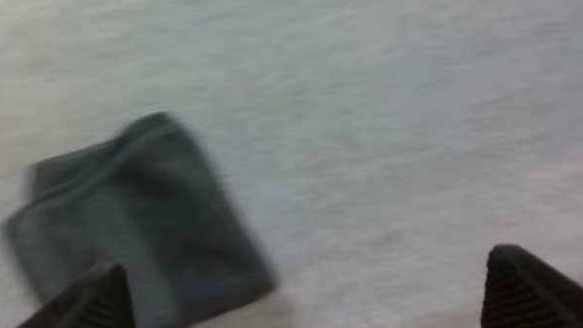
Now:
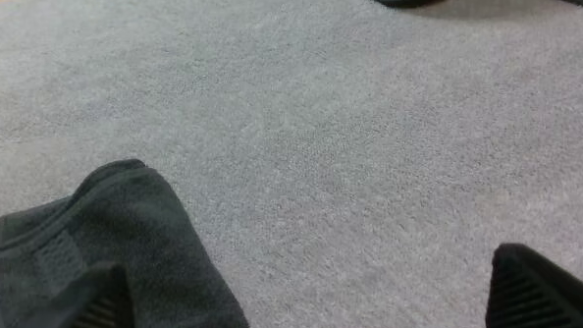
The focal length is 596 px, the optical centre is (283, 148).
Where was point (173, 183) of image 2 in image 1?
[200, 133]
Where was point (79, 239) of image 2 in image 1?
[119, 192]
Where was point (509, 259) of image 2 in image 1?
on the gripper
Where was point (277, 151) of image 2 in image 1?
[298, 103]
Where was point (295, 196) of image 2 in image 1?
[317, 153]
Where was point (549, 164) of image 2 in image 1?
[557, 129]
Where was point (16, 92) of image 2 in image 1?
[29, 22]
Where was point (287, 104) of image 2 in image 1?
[307, 51]
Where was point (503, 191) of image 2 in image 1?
[512, 156]
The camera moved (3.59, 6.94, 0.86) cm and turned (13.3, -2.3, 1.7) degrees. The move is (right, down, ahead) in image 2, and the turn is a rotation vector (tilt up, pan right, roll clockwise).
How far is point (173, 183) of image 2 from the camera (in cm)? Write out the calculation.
In image 1: (200, 133)
Lens distortion: small
Corrected for the turn = (200, 133) rotated by (-13.3, 2.3, -1.7) degrees = (224, 275)
Disparity in y = 275 − 183 = 92 px
Pixels from centre = 275 − 148 = 127 px
Depth = (focal length × move down − pixels from centre × move ahead) / disparity = (596 × 6.94 − 127 × 0.86) / 92 = (4136.24 − 109.22) / 92 = 4027.02 / 92 = 43.8 cm
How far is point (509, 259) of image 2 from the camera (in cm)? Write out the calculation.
In image 1: it moves with the camera, so can't triangulate
Depth by eye ≈ 9.2 cm
